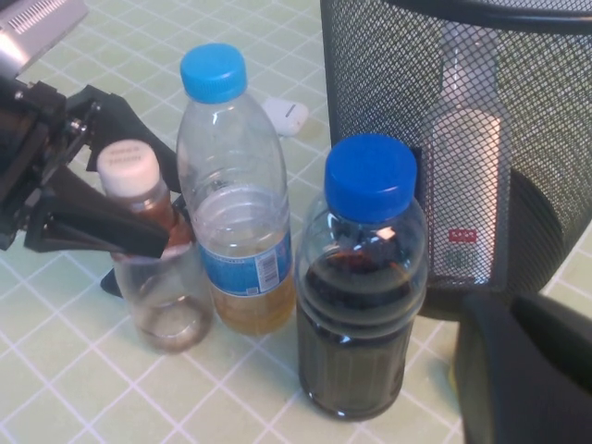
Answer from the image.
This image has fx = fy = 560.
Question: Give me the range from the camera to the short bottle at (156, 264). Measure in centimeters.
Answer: Roughly 34.9 cm from the viewpoint.

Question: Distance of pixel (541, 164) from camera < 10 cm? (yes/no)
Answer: No

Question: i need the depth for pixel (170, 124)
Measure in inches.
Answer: It's roughly 23.9 in from the lens.

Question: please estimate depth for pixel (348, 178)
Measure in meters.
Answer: The depth is 0.253 m.

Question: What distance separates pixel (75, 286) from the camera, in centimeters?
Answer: I'd say 47.8 cm.

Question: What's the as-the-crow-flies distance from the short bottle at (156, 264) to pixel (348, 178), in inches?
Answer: ~6.0 in

